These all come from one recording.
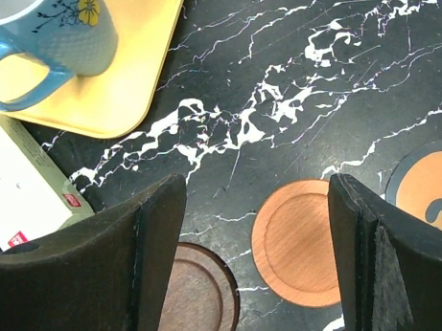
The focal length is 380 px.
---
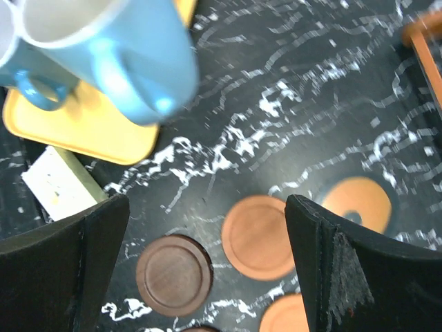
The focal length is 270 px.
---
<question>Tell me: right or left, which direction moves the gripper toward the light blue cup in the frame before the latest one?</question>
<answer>Left</answer>
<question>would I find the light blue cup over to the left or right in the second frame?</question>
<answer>Left</answer>
